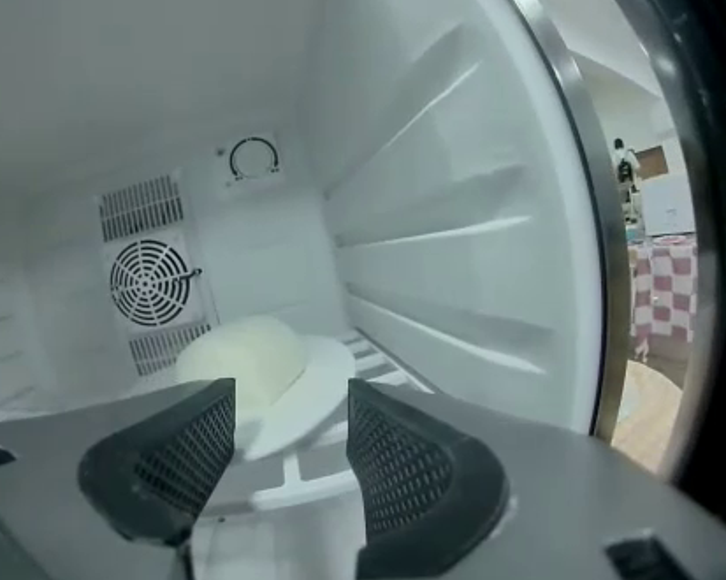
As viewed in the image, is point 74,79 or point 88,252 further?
point 88,252

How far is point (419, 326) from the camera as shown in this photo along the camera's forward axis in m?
0.13

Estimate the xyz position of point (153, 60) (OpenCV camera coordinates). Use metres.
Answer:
(-0.118, -0.141, 0.091)

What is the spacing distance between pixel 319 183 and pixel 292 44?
0.11 metres

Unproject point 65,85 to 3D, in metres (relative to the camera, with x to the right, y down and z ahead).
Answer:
(-0.173, -0.125, 0.066)

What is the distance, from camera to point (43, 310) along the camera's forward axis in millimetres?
149

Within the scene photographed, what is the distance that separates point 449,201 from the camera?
87mm

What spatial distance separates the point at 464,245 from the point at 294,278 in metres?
0.17

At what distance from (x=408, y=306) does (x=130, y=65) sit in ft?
0.72

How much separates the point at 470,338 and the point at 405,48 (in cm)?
10.3

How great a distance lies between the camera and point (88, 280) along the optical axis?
16.7cm

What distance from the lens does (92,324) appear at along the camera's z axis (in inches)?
6.80

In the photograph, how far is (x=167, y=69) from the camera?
0.341 feet

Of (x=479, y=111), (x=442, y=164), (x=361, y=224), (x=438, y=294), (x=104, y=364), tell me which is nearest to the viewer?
(x=479, y=111)

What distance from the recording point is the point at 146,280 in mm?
184

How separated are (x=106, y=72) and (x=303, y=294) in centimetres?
23.1

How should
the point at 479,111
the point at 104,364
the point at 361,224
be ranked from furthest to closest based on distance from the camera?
the point at 104,364, the point at 361,224, the point at 479,111

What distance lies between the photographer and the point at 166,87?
11.7 centimetres

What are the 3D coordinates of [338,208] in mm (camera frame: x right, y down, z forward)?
(-16, -59, 187)

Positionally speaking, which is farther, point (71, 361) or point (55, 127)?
point (71, 361)

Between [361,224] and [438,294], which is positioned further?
[361,224]

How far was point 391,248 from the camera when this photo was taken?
0.443 feet

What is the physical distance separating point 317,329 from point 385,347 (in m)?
0.09
